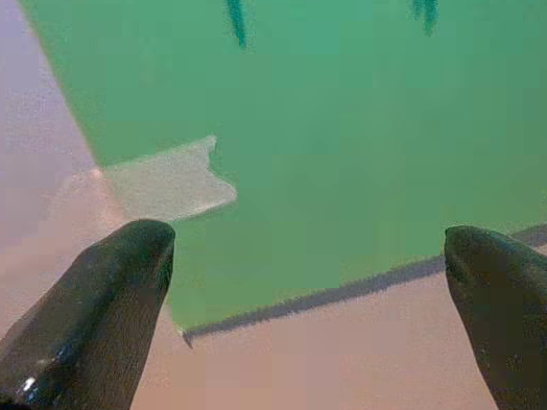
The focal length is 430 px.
The spot at 482,351: more than 5.5 centimetres from the lens or not? Answer: yes
Based on this photo, what's the distance between the spot at 532,131 and the spot at 459,75 in cm? Answer: roughly 7.7 centimetres
In three-dimensional space, how far apart are the spot at 201,336 and the spot at 340,221 in cm? Answer: roughly 14.3 centimetres
At what distance from the camera does the spot at 201,336 appear in cm? Answer: roughly 33.5 centimetres
Estimate the camera's range to the spot at 532,131. (in cm) Answer: roughly 28.6 centimetres
what's the real distance the spot at 482,351 to the spot at 410,265
(in cm) Answer: roughly 26.1 centimetres
